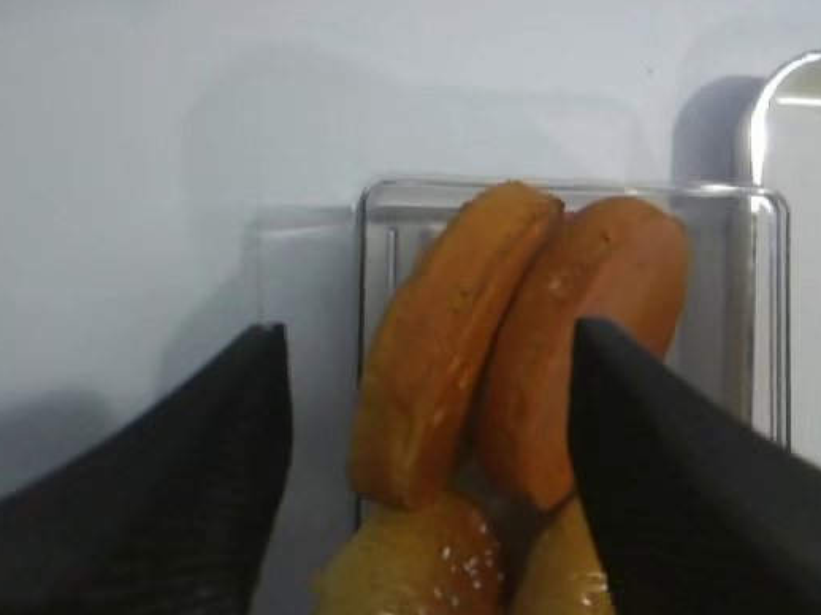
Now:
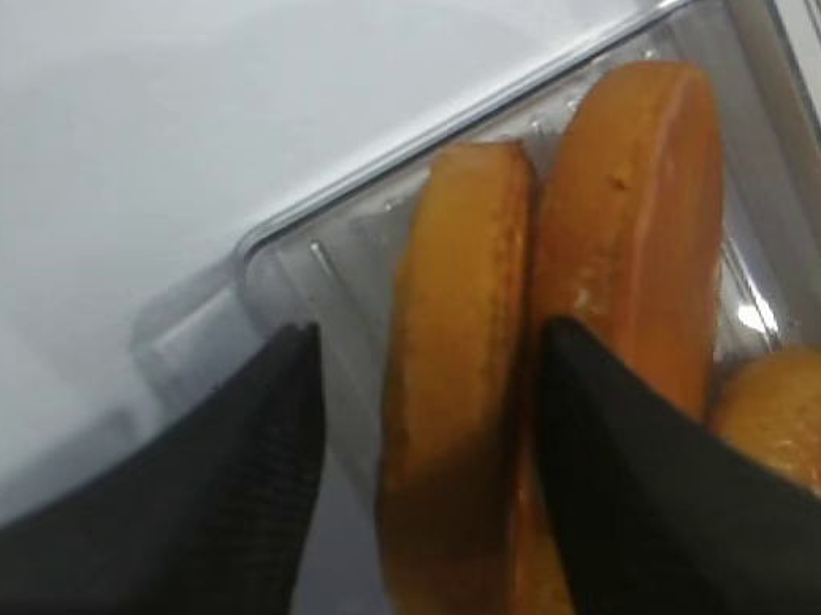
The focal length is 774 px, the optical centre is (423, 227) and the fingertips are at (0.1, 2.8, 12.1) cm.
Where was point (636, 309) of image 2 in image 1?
[582, 308]
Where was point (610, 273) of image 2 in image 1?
[579, 277]
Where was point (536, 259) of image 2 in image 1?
[540, 255]
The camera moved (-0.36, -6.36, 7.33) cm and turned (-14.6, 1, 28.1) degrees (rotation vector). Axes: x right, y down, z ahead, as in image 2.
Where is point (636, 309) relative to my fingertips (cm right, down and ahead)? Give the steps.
Same point in image 1: (582, 308)
Lens distortion: small
With the camera's turn undone = (582, 308) rotated by (14.6, -1, -28.1) degrees = (543, 35)
Shift in y = 35 − 309 = -274 px
Pixels from centre = 35 − 227 = -192 px
Depth = (focal length × move down − pixels from centre × move ahead) ÷ shift = (774 × (-6.36) − (-192) × 7.33) ÷ (-274) = (-4922.64 − (-1407.36)) ÷ (-274) = -3515.28 ÷ (-274) = 12.8 cm
Right of the camera = (x − centre x) × depth ÷ focal length = (636 − 423) × 12.8 ÷ 774 = 3.5 cm
Down from the camera = (y − centre y) × depth ÷ focal length = (309 − 227) × 12.8 ÷ 774 = 1.4 cm
Offset = (right, down, depth) − fingertips = (3.5, 1.4, 12.8) − (0.1, 2.8, 12.1) = (3.4, -1.4, 0.7) cm
Is that point where the fingertips would close? maybe
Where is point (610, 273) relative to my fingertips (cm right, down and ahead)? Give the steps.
Same point in image 1: (579, 277)
Lens distortion: small
With the camera's turn undone = (579, 277) rotated by (14.6, -1, -28.1) degrees = (526, 7)
Shift in y = 7 − 273 = -266 px
Pixels from centre = 7 − 227 = -220 px
Depth = (focal length × move down − pixels from centre × move ahead) ÷ shift = (774 × (-6.36) − (-220) × 7.33) ÷ (-266) = (-4922.64 − (-1612.6)) ÷ (-266) = -3310.04 ÷ (-266) = 12.4 cm
Right of the camera = (x − centre x) × depth ÷ focal length = (610 − 423) × 12.4 ÷ 774 = 3.0 cm
Down from the camera = (y − centre y) × depth ÷ focal length = (273 − 227) × 12.4 ÷ 774 = 0.7 cm
Offset = (right, down, depth) − fingertips = (3.0, 0.7, 12.4) − (0.1, 2.8, 12.1) = (2.9, -2.1, 0.3) cm
Is that point where the fingertips would close? no
